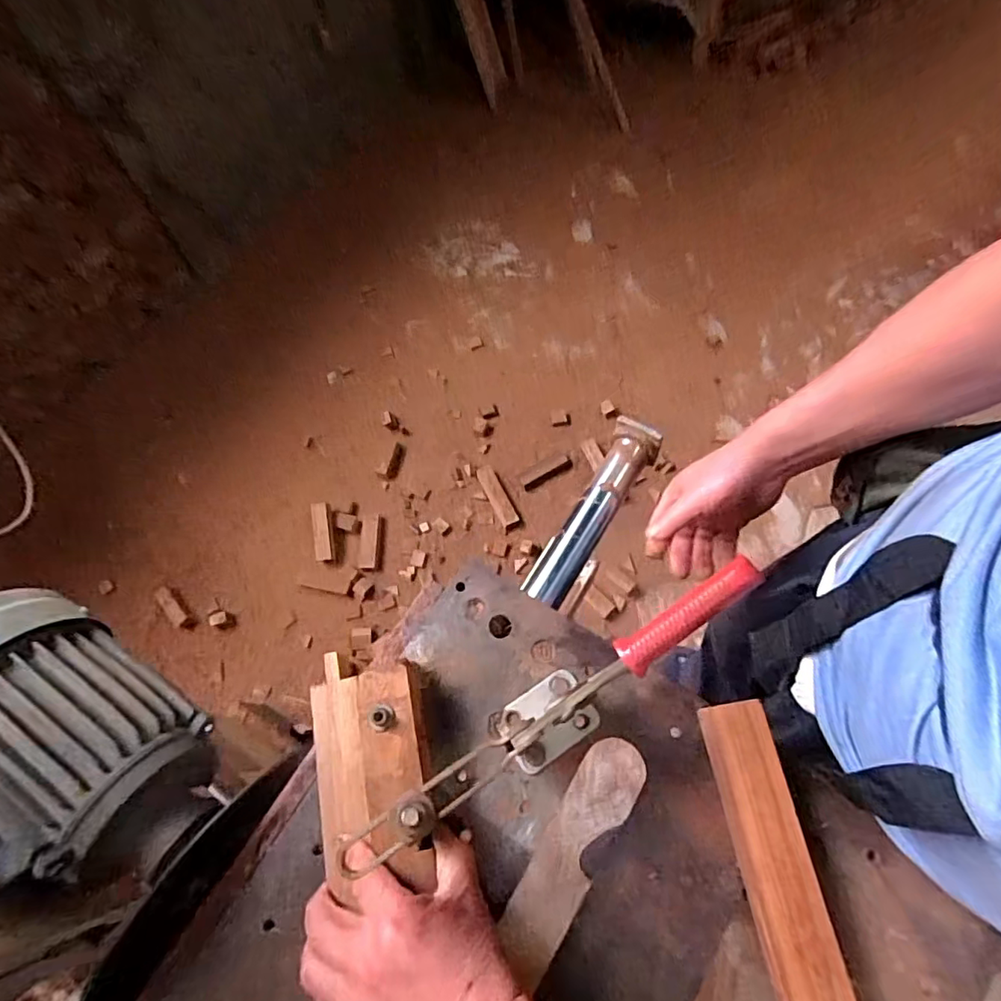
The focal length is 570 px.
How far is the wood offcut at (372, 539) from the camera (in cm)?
137.4
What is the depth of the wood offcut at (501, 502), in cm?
139.1
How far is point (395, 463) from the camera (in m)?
1.450
